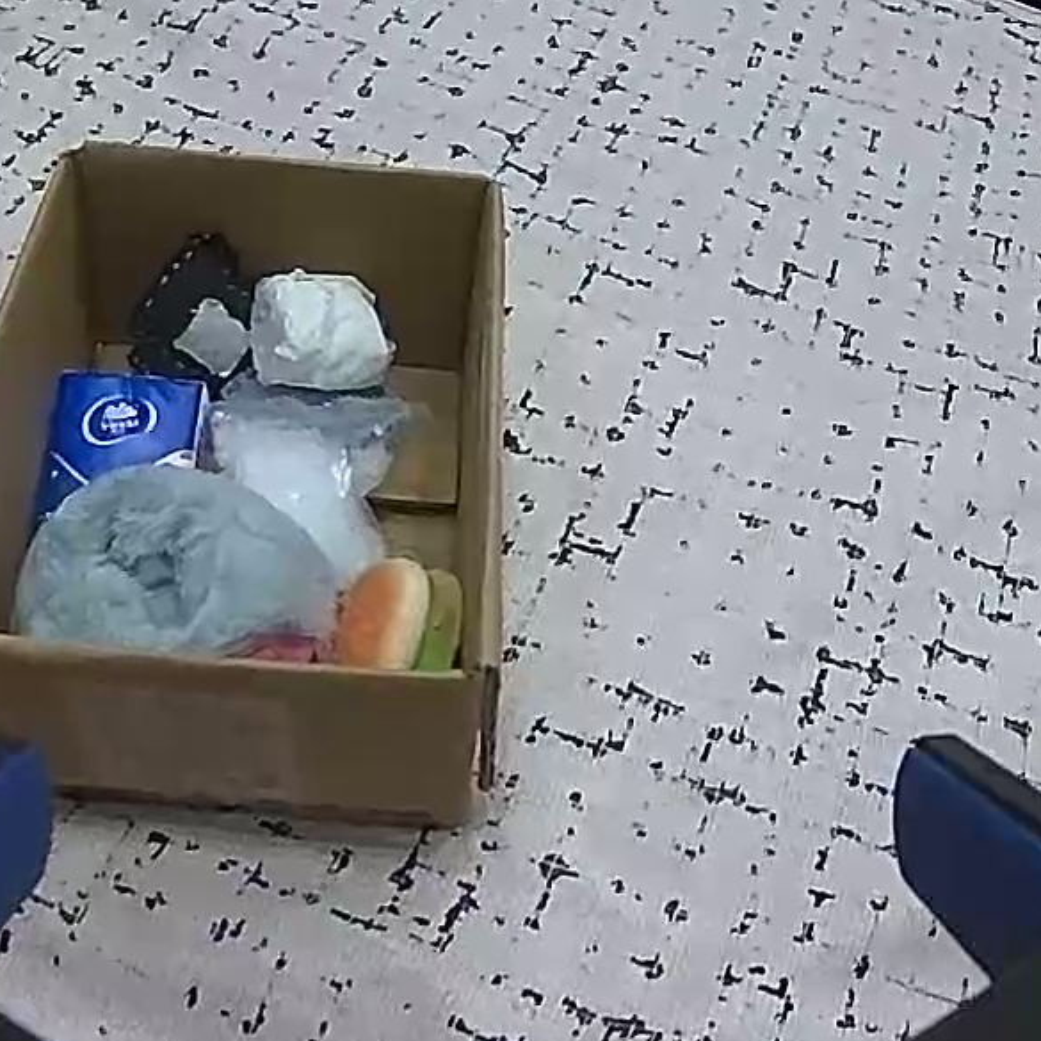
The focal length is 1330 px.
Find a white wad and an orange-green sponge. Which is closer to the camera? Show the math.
White wad: at (319, 330), depth ≈ 44.0 cm
Orange-green sponge: at (399, 618), depth ≈ 36.9 cm
Depths: 36.9 < 44.0
Closer: orange-green sponge
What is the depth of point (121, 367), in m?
0.49
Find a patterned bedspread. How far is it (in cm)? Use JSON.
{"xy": [849, 351], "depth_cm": 54.0}
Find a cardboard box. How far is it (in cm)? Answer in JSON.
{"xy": [209, 734], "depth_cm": 33.3}
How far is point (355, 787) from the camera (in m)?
0.35
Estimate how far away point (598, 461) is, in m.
0.49
